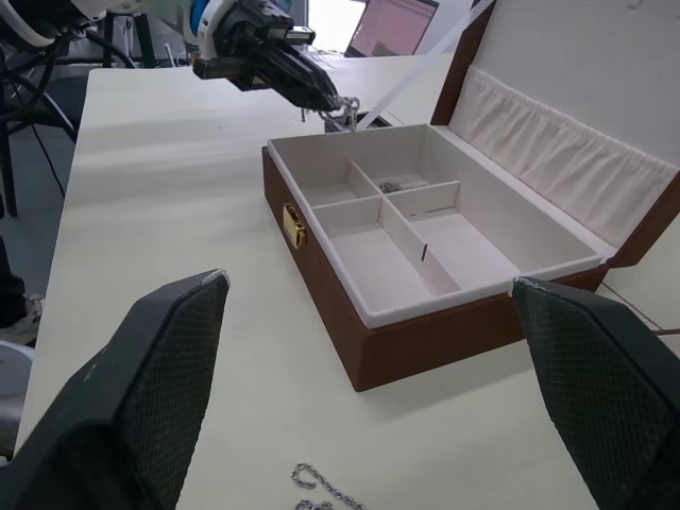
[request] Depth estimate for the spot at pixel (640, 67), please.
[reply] approximately 25.2 centimetres
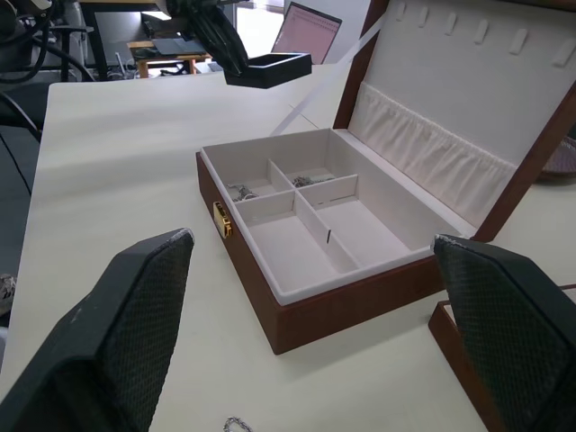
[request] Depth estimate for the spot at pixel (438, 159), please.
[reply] approximately 32.2 centimetres
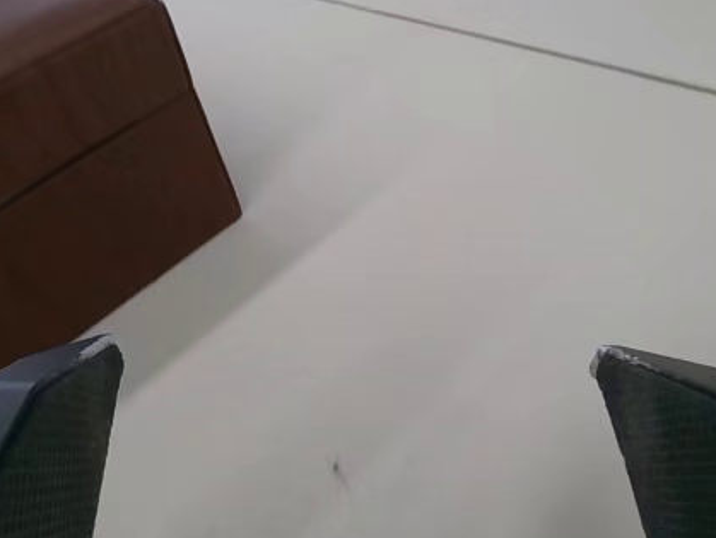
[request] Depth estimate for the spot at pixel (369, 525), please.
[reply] approximately 14.0 centimetres
